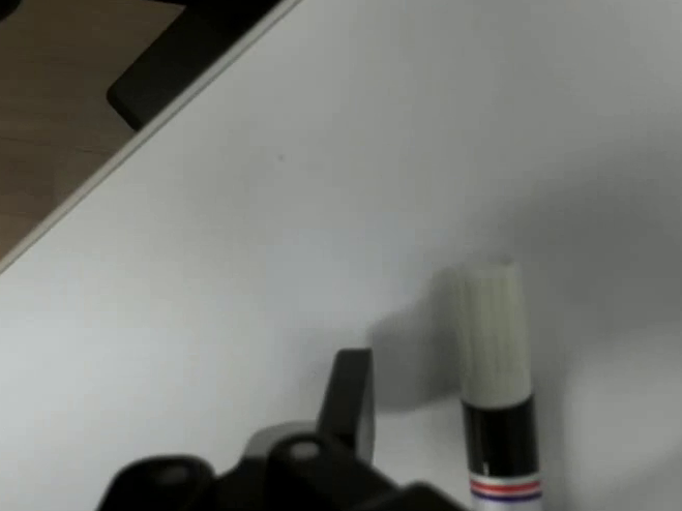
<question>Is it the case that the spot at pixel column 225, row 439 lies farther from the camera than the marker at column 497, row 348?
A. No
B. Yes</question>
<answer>B.</answer>
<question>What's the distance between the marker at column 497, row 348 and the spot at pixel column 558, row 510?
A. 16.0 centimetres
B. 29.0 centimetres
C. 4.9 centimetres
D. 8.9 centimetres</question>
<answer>C.</answer>
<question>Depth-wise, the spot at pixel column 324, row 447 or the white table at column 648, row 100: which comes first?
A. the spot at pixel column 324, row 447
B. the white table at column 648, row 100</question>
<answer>A.</answer>
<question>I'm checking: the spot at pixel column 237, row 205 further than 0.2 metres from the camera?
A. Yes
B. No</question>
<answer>B.</answer>
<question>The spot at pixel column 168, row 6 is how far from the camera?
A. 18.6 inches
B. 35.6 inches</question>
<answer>B.</answer>
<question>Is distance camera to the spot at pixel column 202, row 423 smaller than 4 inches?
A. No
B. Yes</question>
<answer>A.</answer>
